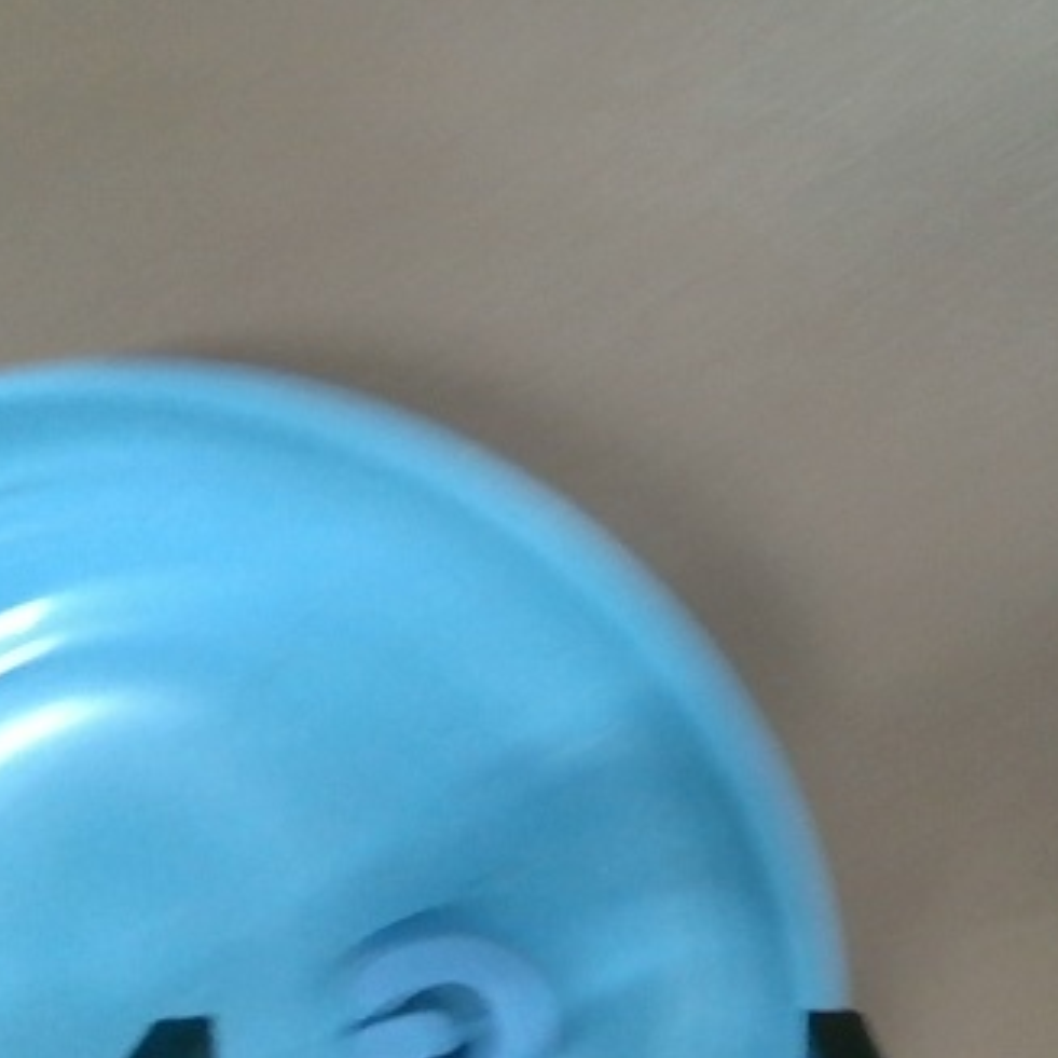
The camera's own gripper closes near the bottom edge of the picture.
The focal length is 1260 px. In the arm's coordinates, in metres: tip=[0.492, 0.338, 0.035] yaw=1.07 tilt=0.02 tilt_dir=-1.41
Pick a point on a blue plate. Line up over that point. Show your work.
Blue plate: at (69, 706)
Going straight down, the gripper lands at: (522, 956)
Gap right in the image ≈ -0.068 m
Gap up in the image ≈ 0.041 m
Image right, in the arm's axes = (cos(yaw), sin(yaw)) = (cos(1.07), sin(1.07)) = (0.480, 0.877)
Image up, in the arm's axes = (-sin(yaw), cos(yaw)) = (-0.877, 0.480)
Move = gap right × image right + gap up × image up = -0.068 × (0.480, 0.877) + 0.041 × (-0.877, 0.480) = (-0.069, -0.040) m
New position = tip + move = (0.492, 0.338) + (-0.069, -0.040) = (0.423, 0.298) m
Distance to move = √((-0.069)² + (-0.040)²) = 0.080 m
Lined up before moving (within 0.02 m)? 0.080 ≥ 0.02, so no
